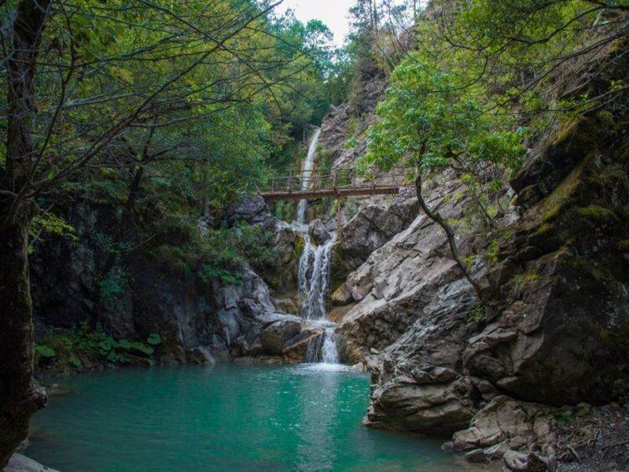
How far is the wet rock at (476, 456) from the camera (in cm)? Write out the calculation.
Edges: (465, 459), (485, 454)
Actual size ≈ 27.1 cm
Apparent size = √((485 - 465)² + (459 - 454)²) = 21 px
Focal length ≈ 460 px
Distance from the camera = focal length · actual size / apparent size = 460 · 27.1 / 21 = 593.6 cm
